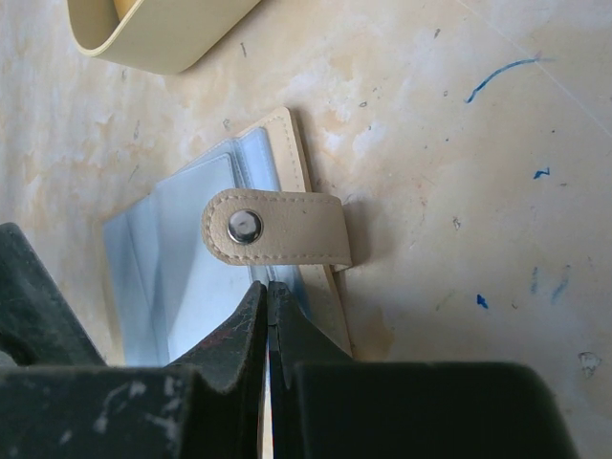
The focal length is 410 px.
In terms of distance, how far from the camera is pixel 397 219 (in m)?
0.127

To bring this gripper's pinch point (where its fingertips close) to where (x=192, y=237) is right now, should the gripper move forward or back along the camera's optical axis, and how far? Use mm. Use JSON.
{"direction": "forward", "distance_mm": 31}

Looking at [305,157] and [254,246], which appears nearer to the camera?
[254,246]

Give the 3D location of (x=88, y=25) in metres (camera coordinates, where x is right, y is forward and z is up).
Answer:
(-0.100, 0.183, 0.094)

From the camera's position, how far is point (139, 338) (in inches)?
8.35

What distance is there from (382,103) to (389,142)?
13mm

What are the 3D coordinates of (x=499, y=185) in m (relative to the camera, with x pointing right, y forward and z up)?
(0.050, 0.109, 0.011)

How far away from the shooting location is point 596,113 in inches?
3.81

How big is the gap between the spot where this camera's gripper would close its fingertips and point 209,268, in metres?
0.038

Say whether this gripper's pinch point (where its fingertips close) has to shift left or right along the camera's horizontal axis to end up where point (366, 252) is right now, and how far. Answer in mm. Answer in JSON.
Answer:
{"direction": "right", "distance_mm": 32}

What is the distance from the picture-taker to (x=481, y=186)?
4.42 inches

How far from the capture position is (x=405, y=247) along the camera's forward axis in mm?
126

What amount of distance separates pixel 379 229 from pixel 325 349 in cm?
5.5

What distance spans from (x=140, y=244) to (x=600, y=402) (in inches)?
7.56

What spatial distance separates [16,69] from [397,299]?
421 mm

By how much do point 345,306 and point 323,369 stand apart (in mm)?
106

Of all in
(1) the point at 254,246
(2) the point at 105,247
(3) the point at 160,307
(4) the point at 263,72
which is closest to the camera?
(1) the point at 254,246

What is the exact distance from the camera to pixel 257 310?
0.112 meters

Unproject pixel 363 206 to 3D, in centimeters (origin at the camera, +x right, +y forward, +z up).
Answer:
(1.8, 13.5, 0.8)

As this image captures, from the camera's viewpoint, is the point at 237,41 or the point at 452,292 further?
the point at 237,41

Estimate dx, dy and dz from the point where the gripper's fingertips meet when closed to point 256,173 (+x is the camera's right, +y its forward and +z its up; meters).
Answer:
(-0.006, 0.008, 0.043)

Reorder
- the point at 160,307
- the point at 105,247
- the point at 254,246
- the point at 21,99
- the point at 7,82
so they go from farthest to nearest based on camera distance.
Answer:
the point at 7,82
the point at 21,99
the point at 105,247
the point at 160,307
the point at 254,246

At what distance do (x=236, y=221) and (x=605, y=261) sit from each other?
0.291ft

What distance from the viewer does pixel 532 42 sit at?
0.344 feet

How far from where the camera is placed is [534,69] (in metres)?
0.105

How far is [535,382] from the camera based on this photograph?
3.5 centimetres

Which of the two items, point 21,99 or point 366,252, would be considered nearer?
point 366,252
